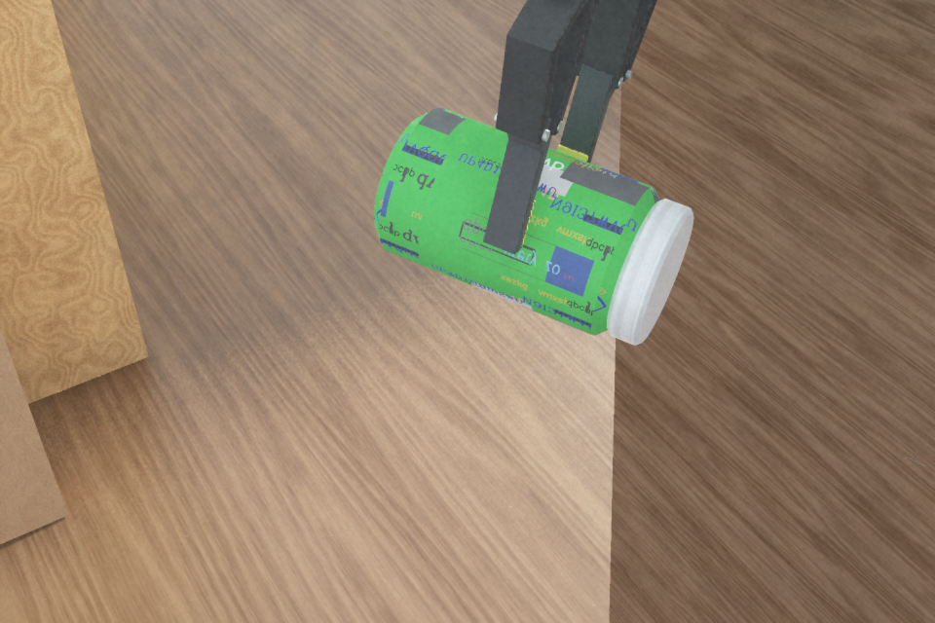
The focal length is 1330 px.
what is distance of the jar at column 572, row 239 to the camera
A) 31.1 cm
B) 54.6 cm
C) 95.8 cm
B
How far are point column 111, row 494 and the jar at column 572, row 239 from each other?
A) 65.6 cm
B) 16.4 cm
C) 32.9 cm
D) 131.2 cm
D
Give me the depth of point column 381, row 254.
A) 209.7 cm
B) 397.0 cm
A
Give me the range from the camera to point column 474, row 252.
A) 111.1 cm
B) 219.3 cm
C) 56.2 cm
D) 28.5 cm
C
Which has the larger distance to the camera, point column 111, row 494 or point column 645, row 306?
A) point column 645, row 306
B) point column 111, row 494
B
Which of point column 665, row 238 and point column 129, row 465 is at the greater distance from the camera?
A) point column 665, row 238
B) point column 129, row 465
B
